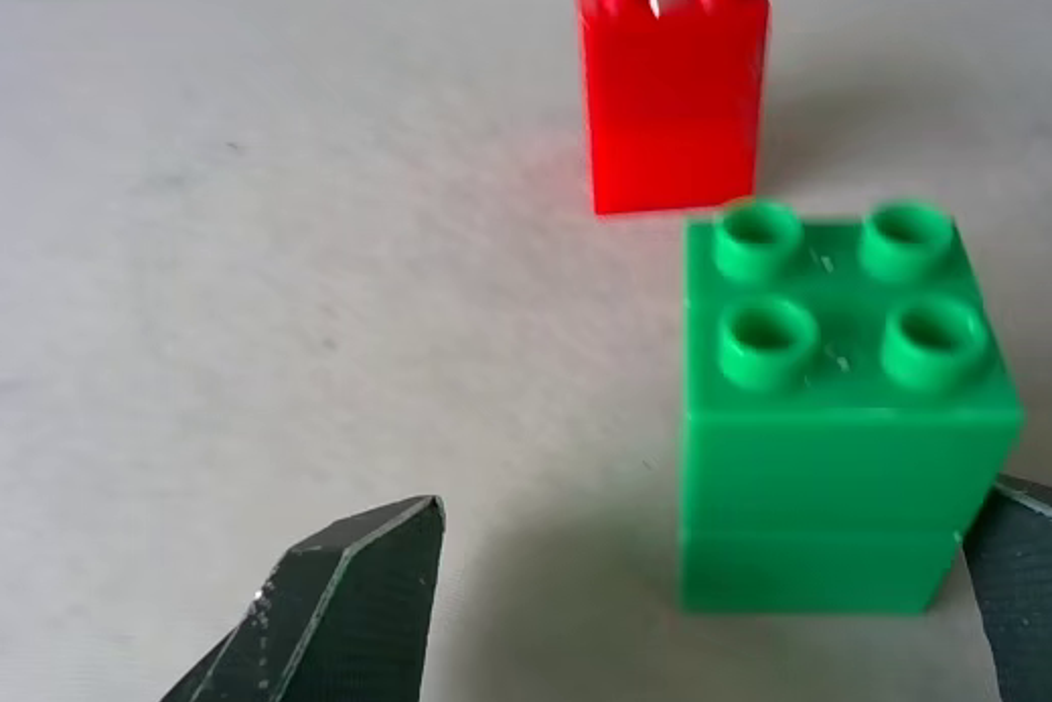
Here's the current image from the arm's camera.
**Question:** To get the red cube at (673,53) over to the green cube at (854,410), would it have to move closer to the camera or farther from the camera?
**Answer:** closer

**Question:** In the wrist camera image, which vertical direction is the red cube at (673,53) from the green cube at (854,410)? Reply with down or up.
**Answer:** up

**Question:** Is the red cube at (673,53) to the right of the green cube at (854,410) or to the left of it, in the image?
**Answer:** left

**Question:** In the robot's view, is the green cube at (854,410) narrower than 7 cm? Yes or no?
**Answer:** yes

